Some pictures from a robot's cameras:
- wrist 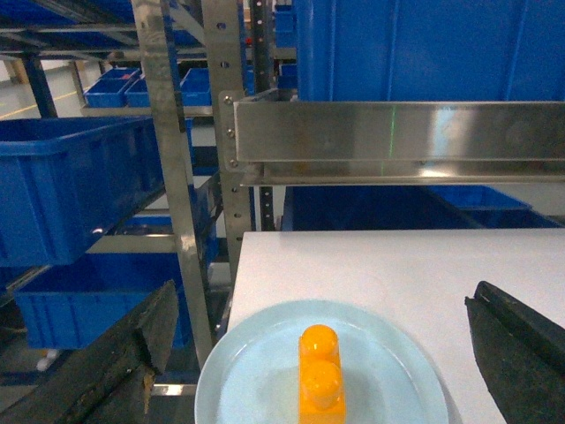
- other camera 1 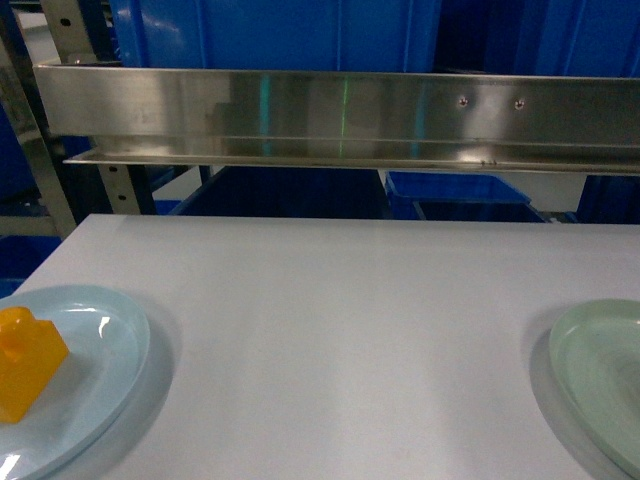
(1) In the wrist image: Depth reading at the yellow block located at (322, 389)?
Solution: About 226 mm
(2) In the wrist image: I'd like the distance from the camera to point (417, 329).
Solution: About 337 mm
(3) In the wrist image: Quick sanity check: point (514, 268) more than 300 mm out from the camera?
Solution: Yes
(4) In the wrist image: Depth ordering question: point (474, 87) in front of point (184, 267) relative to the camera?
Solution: Yes
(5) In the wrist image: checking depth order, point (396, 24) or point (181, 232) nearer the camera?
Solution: Point (396, 24)
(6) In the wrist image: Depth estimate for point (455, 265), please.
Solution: About 427 mm
